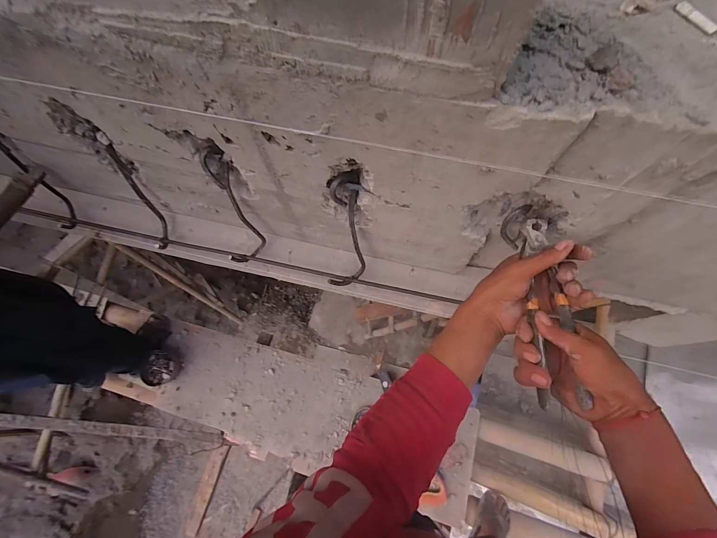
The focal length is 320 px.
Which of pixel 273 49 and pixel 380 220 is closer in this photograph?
pixel 273 49

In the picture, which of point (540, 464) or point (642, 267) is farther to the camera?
point (540, 464)

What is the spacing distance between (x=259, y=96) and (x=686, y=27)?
370mm

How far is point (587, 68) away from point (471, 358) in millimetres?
291

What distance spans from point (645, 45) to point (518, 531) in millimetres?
1650

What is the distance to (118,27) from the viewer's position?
264mm

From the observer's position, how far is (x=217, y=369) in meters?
1.29

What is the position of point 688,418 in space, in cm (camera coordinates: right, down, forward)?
(127.0, 57.5, 122.8)

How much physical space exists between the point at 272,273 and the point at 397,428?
41.8 cm

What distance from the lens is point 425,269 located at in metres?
0.60

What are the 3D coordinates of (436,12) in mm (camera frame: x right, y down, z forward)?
(48, -157, 196)

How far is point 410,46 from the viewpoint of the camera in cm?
21.9

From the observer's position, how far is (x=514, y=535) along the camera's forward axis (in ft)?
4.20

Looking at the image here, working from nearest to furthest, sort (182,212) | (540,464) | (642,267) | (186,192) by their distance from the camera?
(642,267)
(186,192)
(182,212)
(540,464)

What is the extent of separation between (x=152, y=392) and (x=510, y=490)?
4.537 feet

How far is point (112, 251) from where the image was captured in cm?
223.3

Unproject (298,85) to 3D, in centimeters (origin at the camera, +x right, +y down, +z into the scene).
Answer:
(-5.1, -15.7, 27.2)

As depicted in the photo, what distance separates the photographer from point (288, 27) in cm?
23.0

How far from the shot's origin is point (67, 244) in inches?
77.04

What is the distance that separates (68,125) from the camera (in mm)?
427

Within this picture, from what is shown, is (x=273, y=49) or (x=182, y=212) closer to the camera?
(x=273, y=49)

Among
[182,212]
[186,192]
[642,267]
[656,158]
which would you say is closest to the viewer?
[656,158]

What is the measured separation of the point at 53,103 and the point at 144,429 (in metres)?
1.12
